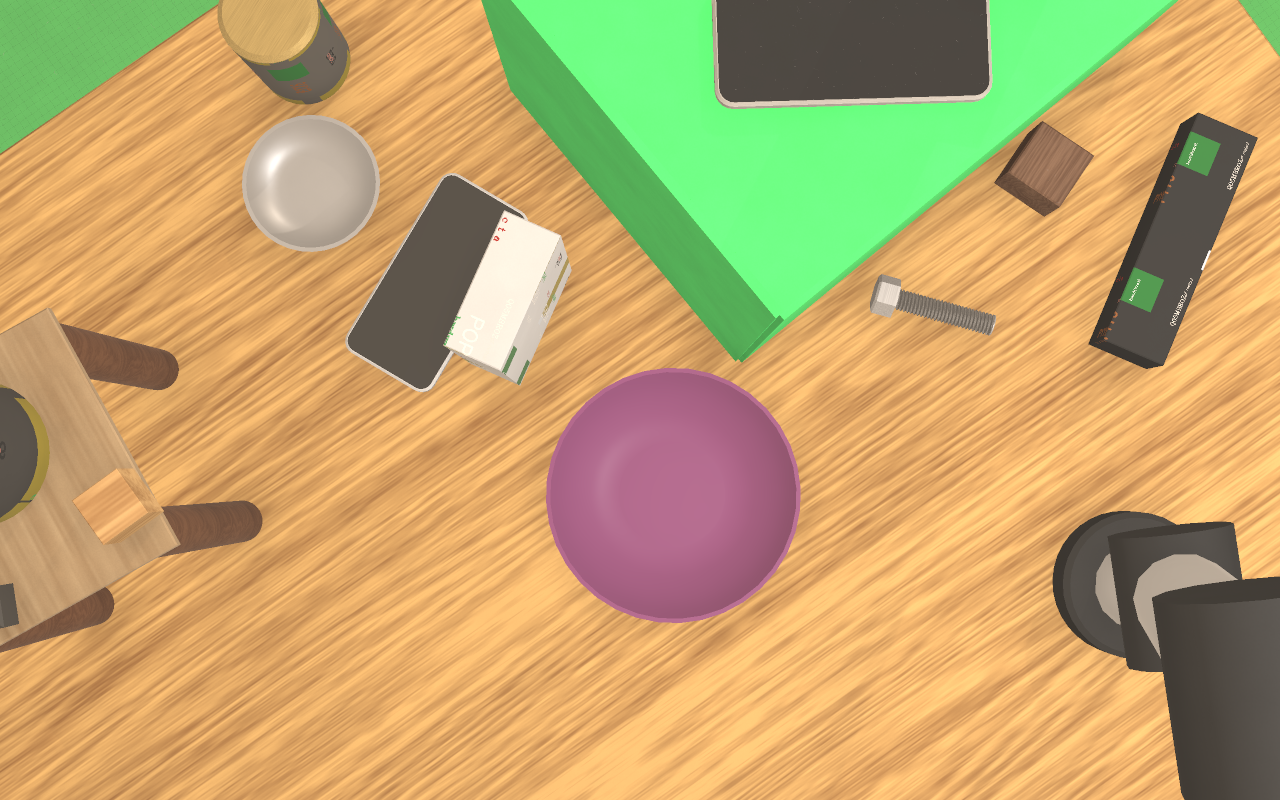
Relative to the camera, the can located at x=288, y=46 sits at a depth of 100.1 cm.
The box located at x=1173, y=241 sits 108.2 cm from the camera.
The segment joining the cube located at x=117, y=505 and the can located at x=288, y=46 has a length of 33.0 cm.
The cube located at x=117, y=505 lies at roughly 85.2 cm from the camera.
